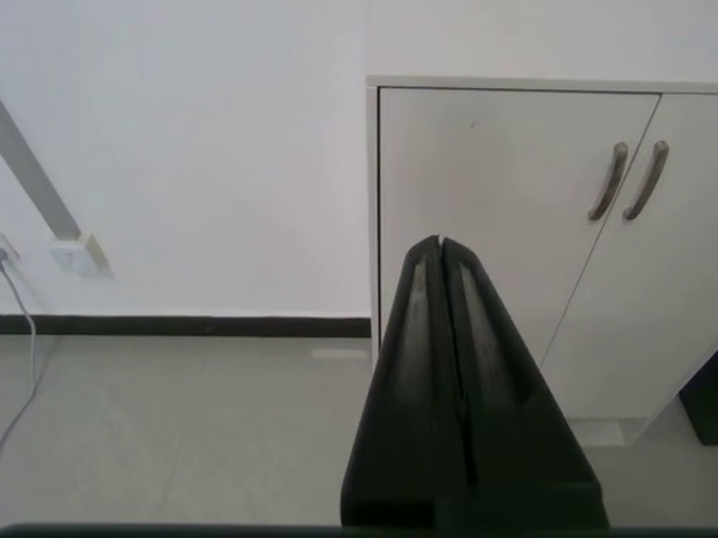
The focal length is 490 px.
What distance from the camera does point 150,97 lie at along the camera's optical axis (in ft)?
2.385

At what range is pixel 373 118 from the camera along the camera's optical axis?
40.2cm

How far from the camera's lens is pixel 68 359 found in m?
1.112

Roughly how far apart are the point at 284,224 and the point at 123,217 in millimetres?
280

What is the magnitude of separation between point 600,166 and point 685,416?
0.806m

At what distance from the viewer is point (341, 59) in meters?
0.665

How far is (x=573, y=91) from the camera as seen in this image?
39.2 centimetres

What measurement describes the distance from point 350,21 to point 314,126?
161 millimetres

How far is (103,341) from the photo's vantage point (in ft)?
3.719

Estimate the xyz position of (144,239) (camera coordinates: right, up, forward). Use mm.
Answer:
(-388, 53, 930)

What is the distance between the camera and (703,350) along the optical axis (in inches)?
25.92

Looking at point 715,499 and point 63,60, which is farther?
point 715,499

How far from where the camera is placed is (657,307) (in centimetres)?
59.7

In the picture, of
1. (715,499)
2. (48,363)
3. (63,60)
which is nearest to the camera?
(63,60)

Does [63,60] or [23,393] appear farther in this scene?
[23,393]

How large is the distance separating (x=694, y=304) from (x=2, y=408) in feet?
4.127

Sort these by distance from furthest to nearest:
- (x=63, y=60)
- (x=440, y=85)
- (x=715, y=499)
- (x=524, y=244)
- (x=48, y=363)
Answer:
(x=48, y=363), (x=715, y=499), (x=63, y=60), (x=524, y=244), (x=440, y=85)

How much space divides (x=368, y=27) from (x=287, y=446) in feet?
2.562

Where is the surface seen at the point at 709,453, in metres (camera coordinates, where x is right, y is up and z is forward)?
(0.705, -0.372, 0.921)

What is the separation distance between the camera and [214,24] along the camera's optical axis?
648 millimetres

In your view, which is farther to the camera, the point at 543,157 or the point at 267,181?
the point at 267,181

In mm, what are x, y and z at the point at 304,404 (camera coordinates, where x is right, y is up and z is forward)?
(-110, -276, 1017)

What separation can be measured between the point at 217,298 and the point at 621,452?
0.876 m
